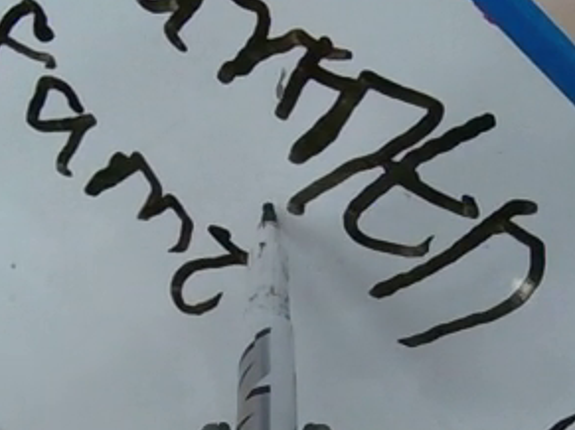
<question>distance from camera to the board at (54, 318)? I need it in cm.</question>
<answer>22.3</answer>
<question>How far do you reckon the slim marker at (267, 338) is from the board at (54, 318)? I need it in cm.</question>
<answer>9.3</answer>
<question>Is the slim marker at (267, 338) more distant from the camera than 26 cm?</question>
<answer>no</answer>
<question>Assess if the surface at (354, 377) is at a larger distance from the camera than the surface at (572, 294).</question>
<answer>yes</answer>
<question>Looking at this photo, what's the depth of the surface at (76, 275)? I need it in cm.</question>
<answer>21.2</answer>
<question>Say whether the surface at (518, 318) is located less than 11 cm from the camera that shot this.</question>
<answer>no</answer>
<question>Let me know the depth of the surface at (354, 385). I need it in cm.</question>
<answer>19.3</answer>
<question>what depth is the surface at (212, 338) at
I need it in cm.</question>
<answer>20.4</answer>
